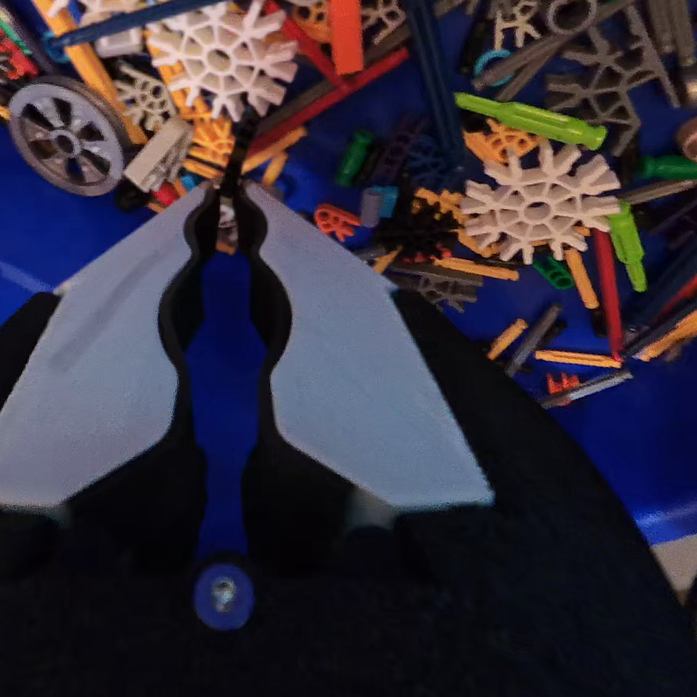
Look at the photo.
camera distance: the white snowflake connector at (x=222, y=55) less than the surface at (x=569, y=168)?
yes
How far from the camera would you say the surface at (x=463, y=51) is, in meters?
about 0.131 m
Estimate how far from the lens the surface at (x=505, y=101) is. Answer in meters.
about 0.137 m
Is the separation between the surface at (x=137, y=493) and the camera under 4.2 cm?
no
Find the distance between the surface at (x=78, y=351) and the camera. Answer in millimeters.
about 78 mm
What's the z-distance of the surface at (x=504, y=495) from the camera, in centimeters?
about 7.4 cm
